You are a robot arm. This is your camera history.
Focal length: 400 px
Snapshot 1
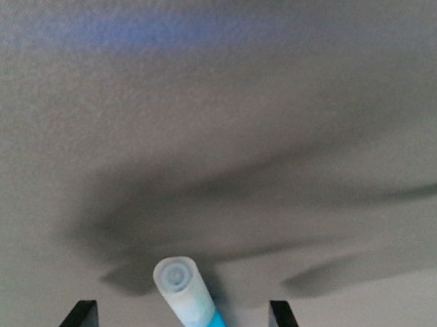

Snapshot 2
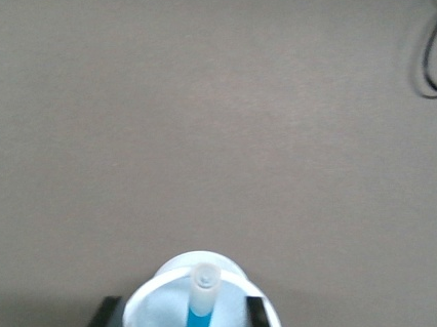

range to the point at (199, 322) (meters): 0.214
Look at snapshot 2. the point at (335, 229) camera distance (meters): 0.313
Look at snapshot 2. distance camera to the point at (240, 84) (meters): 0.318
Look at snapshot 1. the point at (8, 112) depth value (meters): 0.088
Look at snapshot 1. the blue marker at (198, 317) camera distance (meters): 0.140
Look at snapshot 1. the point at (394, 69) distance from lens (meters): 0.083
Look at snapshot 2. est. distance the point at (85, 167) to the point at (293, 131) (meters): 0.165
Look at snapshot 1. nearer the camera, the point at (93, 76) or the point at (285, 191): point at (93, 76)
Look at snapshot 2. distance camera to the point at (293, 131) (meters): 0.318
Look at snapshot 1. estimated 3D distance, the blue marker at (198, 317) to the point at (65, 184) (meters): 0.069
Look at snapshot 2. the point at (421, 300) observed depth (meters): 0.313
